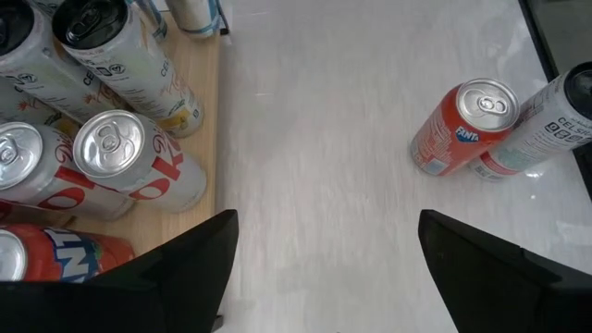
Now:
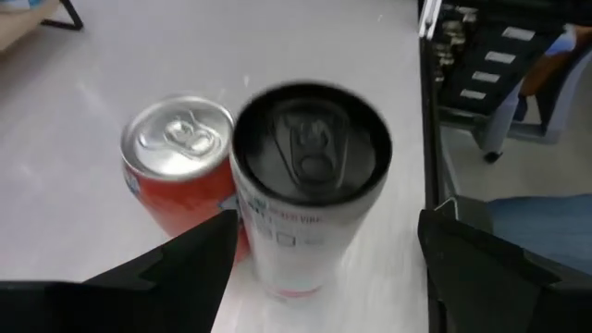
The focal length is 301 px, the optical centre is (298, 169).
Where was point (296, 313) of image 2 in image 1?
[501, 186]
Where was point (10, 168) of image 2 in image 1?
[276, 155]
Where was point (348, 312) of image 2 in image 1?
[529, 177]
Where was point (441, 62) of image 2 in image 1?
out of view
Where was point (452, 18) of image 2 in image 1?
out of view
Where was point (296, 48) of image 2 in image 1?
out of view
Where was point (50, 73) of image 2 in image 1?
[240, 78]
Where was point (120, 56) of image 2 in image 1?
[279, 47]
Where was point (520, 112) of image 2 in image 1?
out of view
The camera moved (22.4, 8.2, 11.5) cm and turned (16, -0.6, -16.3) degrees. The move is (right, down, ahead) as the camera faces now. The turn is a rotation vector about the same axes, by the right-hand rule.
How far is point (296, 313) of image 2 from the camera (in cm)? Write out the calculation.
In image 1: (501, 186)
Lens distortion: small
Corrected for the turn = (501, 186) rotated by (-16, 0.6, 16.3) degrees = (497, 338)
Parallax in x = 497 − 296 = 201 px
Pixels from centre = 497 − 298 = 199 px
Depth = (focal length × move right − pixels from centre × move ahead) / parallax = (301 × 22.4 − 199 × 11.5) / 201 = (6742.4 − 2288.5) / 201 = 4453.9 / 201 = 22.2 cm
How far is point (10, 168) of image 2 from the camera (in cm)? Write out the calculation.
In image 1: (276, 155)
Lens distortion: small
Corrected for the turn = (276, 155) rotated by (-16, 0.6, 16.3) degrees = (271, 234)
Parallax in x = 271 − 10 = 261 px
Pixels from centre = 271 − 298 = -27 px
Depth = (focal length × move right − pixels from centre × move ahead) / parallax = (301 × 22.4 − (-27) × 11.5) / 261 = (6742.4 − (-310.5)) / 261 = 7052.9 / 261 = 27.0 cm
